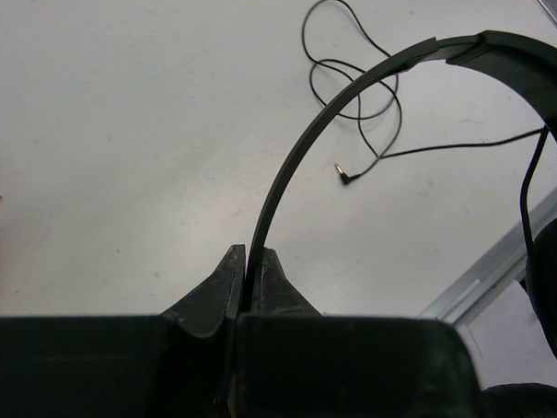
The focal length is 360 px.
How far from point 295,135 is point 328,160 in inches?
1.84

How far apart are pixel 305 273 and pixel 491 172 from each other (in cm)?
27.7

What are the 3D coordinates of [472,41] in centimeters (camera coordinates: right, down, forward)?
(6.3, -5.4, 11.8)

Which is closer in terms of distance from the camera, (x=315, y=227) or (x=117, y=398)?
(x=117, y=398)

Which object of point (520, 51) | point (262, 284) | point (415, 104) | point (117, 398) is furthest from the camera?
point (415, 104)

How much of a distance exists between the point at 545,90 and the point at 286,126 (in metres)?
0.30

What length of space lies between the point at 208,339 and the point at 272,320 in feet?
0.07

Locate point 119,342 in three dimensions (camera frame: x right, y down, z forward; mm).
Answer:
(-15, 12, 32)

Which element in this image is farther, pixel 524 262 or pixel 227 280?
pixel 524 262

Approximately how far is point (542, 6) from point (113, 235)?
0.68 metres

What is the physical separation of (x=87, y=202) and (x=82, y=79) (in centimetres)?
13.4

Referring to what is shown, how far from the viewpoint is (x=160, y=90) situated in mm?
393

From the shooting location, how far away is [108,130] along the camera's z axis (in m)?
0.37

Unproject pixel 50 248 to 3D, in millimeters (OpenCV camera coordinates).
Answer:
(-220, 38, 339)

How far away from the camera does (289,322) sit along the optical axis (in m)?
0.03

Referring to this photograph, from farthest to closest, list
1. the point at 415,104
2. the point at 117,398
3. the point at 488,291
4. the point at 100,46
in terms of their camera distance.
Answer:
the point at 415,104, the point at 488,291, the point at 100,46, the point at 117,398

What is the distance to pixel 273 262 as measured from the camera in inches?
4.78

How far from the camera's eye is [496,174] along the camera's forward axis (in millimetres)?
463

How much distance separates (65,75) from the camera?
374mm

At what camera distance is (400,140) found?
0.45 meters

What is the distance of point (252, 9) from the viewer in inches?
17.22

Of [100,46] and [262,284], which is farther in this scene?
[100,46]

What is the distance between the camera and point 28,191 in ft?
1.13
